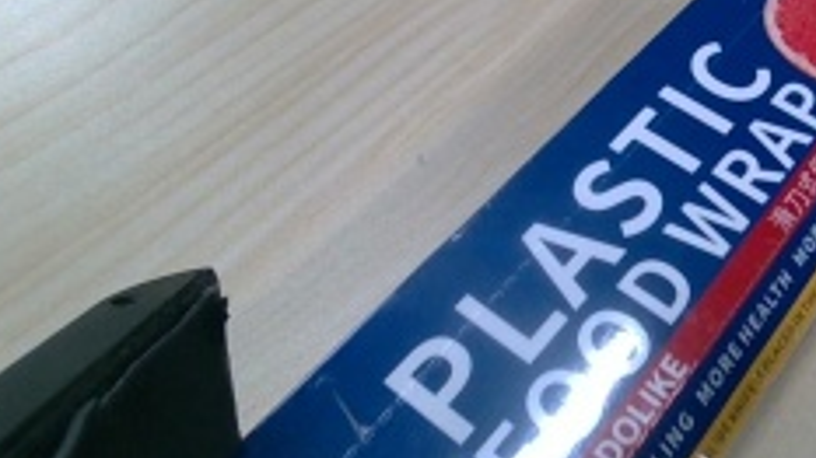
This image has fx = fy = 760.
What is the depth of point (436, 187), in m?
0.174
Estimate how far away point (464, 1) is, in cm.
19.9
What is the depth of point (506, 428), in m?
0.100
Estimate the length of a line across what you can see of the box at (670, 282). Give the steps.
Actual span ≈ 4.8 cm
Edges: (517, 175), (781, 360)
Apparent span = √((781 - 517)² + (360 - 175)²) = 322 px
